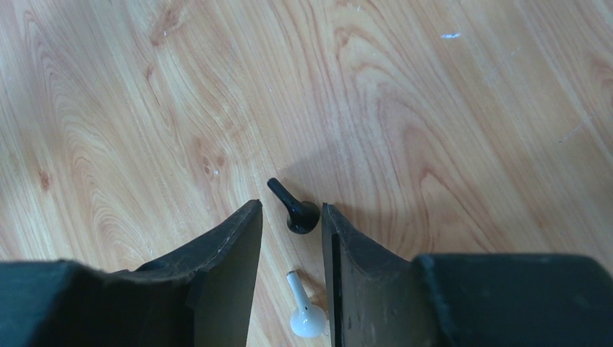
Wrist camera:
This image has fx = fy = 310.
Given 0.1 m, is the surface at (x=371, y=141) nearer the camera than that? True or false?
false
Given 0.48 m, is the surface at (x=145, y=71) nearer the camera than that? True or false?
true
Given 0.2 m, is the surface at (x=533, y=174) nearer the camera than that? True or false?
true
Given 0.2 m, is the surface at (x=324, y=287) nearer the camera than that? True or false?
true
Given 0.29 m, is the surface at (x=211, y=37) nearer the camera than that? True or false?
true
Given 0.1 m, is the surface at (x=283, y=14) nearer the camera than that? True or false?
false
